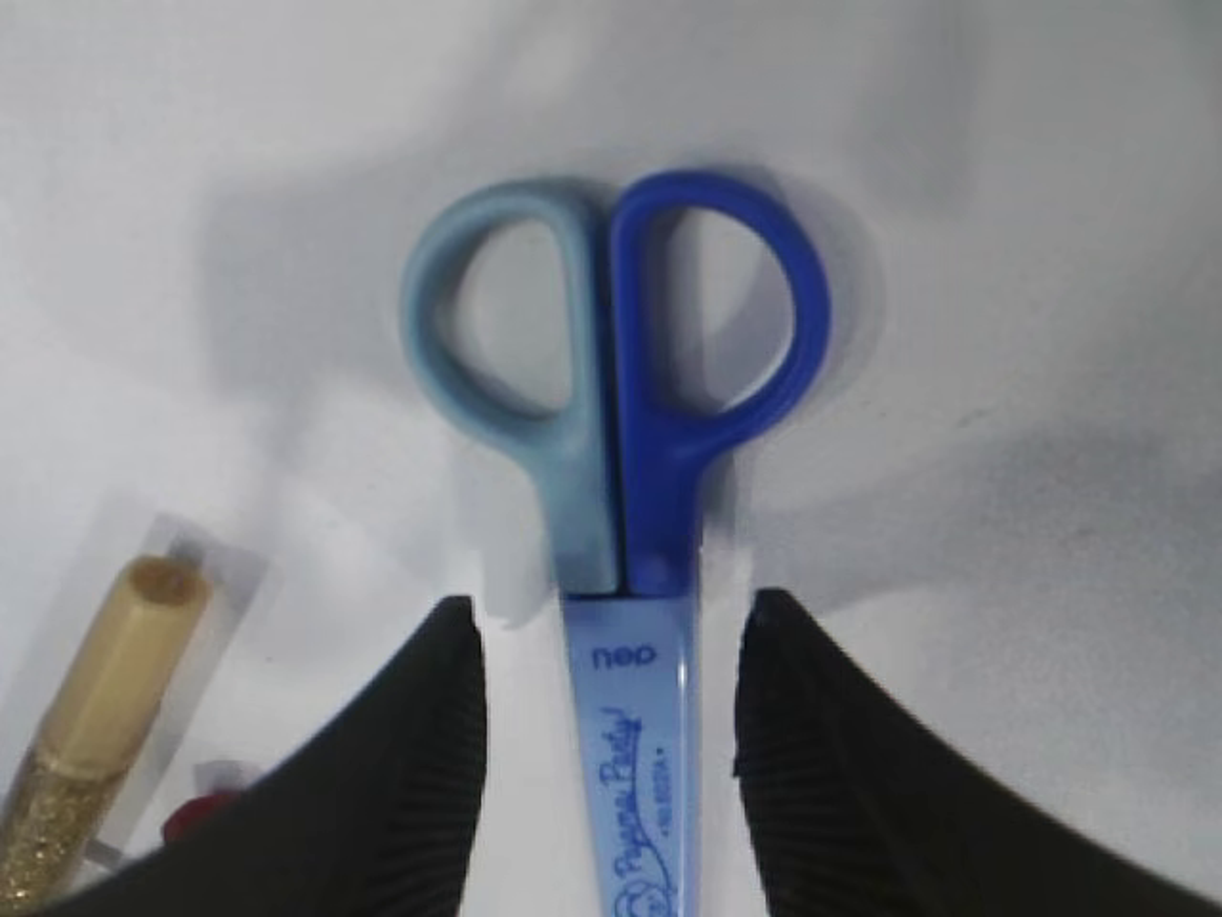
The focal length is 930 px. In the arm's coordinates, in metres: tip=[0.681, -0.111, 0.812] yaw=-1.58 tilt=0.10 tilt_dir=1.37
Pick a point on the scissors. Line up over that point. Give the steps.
Scissors: pixel (621, 440)
Going straight down, the gripper lands at: (607, 603)
Gap right in the picture ≈ 0.001 m
Gap up in the picture ≈ 0.023 m
Picture right, in the arm's axes = (cos(yaw), sin(yaw)) = (cos(-1.58), sin(-1.58)) = (-0.009, -1.000)
Picture up, in the arm's axes = (-sin(yaw), cos(yaw)) = (1.000, -0.009)
Move = gap right × picture right + gap up × picture up = 0.001 × (-0.009, -1.000) + 0.023 × (1.000, -0.009) = (0.023, -0.001) m
Goal = tip + move = (0.681, -0.111) + (0.023, -0.001) = (0.704, -0.112) m
Length of the move = √(0.023² + (-0.001)²) = 0.023 m
Lined up to begin with (within 0.02 m)? 0.023 ≥ 0.02, so no
